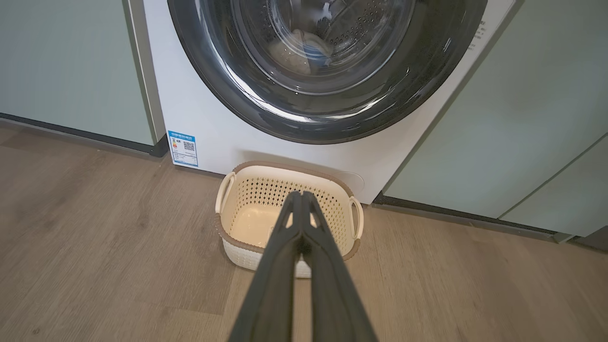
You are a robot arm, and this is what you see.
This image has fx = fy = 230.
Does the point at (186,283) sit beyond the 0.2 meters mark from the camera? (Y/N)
Y
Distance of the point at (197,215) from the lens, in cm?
59.1 centimeters or so.
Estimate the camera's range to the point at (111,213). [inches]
About 21.5 inches.
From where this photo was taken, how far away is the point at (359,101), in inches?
17.6 inches.
